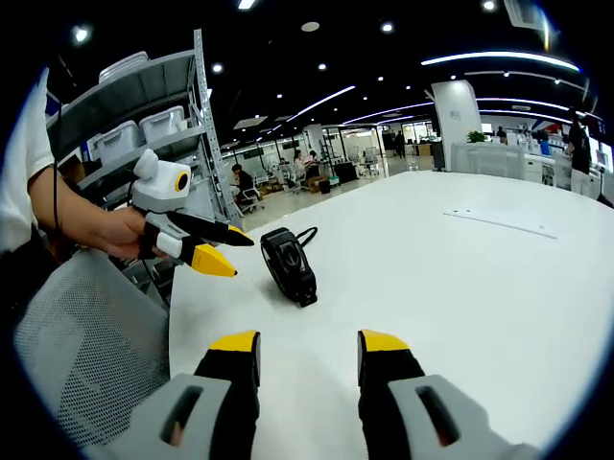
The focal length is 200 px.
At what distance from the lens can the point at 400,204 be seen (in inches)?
20.58

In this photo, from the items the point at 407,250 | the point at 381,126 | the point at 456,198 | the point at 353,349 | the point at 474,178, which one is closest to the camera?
the point at 353,349

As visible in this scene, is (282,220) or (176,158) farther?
(176,158)

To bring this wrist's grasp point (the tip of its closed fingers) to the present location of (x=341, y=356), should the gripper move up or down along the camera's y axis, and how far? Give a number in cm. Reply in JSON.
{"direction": "down", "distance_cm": 5.0}

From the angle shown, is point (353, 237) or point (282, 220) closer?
point (353, 237)

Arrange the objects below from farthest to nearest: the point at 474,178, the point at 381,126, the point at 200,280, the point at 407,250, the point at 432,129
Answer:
1. the point at 381,126
2. the point at 432,129
3. the point at 474,178
4. the point at 200,280
5. the point at 407,250

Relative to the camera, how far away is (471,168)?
0.74m

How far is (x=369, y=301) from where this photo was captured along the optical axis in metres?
0.23

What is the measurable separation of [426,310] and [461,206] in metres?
0.37

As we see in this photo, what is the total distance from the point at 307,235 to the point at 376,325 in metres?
0.31

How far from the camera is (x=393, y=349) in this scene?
3.06 inches

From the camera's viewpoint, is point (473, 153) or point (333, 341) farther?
point (473, 153)

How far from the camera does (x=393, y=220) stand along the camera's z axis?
16.89 inches

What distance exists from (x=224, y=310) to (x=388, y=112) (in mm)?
6225

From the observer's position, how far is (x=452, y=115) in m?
3.29

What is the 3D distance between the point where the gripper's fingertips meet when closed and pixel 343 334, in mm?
82

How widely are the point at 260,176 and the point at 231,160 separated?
94.1cm

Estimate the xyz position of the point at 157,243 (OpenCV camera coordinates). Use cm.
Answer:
(-16.8, 0.7, 17.9)

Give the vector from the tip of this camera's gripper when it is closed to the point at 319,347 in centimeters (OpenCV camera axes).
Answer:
(0.6, 4.9, 5.7)

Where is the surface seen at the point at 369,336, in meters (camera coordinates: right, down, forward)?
(0.030, 0.050, 0.090)

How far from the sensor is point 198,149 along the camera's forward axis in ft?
4.11

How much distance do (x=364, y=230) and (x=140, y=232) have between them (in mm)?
401

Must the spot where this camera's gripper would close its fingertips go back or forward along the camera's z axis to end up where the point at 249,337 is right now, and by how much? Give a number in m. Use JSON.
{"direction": "back", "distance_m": 0.033}

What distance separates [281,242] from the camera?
253 millimetres

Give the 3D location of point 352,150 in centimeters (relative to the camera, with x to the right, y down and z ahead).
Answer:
(116.5, -236.4, 511.0)

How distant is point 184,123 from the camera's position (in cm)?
83.0

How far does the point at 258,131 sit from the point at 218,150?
15.951ft
